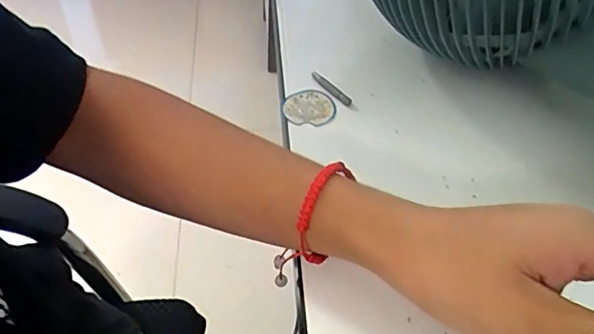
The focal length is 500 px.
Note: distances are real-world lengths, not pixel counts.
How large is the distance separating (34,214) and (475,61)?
42.1cm

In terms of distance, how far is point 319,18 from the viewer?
825 millimetres

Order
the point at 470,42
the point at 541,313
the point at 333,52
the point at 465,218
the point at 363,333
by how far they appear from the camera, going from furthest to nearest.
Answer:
the point at 333,52 → the point at 470,42 → the point at 363,333 → the point at 465,218 → the point at 541,313

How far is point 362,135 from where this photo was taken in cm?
39.4

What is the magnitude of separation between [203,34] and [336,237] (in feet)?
5.927

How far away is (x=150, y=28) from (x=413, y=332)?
2022 mm

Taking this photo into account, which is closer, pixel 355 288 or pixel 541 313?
pixel 541 313

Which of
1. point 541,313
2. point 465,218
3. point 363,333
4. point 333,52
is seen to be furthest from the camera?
point 333,52

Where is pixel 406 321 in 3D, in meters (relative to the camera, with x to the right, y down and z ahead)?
(0.062, 0.088, 0.283)

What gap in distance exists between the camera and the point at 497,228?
22.0 cm

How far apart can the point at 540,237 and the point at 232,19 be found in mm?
1766

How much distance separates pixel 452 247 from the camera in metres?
0.226

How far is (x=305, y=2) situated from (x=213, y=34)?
1.165 meters

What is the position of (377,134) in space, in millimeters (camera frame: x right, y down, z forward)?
(64, -25, 391)

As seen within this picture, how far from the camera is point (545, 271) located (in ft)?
0.685

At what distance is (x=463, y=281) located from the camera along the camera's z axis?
0.709 ft

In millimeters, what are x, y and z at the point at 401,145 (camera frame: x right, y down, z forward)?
(80, -17, 383)

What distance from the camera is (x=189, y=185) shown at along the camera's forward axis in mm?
297

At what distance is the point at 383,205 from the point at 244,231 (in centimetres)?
9.2

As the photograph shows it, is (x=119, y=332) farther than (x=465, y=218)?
Yes

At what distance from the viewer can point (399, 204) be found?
259mm

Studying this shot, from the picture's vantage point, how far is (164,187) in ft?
1.031
